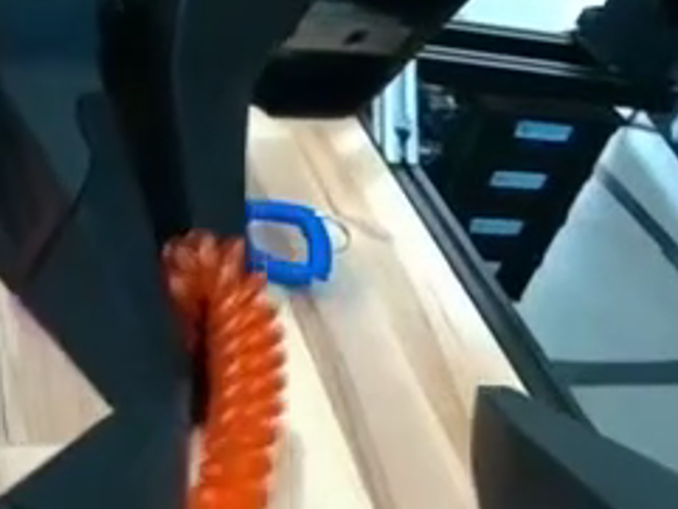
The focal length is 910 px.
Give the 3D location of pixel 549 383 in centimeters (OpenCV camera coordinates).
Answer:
(9.2, 5.8, 41.3)

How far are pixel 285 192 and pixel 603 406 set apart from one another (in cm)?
152.4

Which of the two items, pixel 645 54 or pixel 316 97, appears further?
pixel 645 54

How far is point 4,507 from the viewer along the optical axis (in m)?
0.07

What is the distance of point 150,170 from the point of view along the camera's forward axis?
0.15m

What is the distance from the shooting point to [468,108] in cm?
66.1

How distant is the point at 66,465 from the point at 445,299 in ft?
1.21

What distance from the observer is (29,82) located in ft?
0.43

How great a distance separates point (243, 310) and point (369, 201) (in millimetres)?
365

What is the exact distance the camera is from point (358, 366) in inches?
15.04

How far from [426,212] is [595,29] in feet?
0.94

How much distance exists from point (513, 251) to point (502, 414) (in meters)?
0.66

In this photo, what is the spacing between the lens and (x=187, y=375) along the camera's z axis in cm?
12.9

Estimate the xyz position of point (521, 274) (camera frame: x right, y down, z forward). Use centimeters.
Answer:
(14.9, 1.7, 77.3)

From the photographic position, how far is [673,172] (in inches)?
113.53

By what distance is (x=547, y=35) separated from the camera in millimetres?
730

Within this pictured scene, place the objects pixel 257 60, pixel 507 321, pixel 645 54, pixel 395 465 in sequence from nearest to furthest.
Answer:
pixel 257 60 → pixel 395 465 → pixel 507 321 → pixel 645 54

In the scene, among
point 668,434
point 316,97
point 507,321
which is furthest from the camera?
point 668,434

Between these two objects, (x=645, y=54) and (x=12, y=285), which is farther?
(x=645, y=54)

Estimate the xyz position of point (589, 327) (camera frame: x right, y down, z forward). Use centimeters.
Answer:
(54.5, 16.3, 206.8)

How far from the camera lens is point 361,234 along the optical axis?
0.46 meters

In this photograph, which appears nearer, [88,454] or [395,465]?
[88,454]

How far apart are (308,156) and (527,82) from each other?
223 millimetres
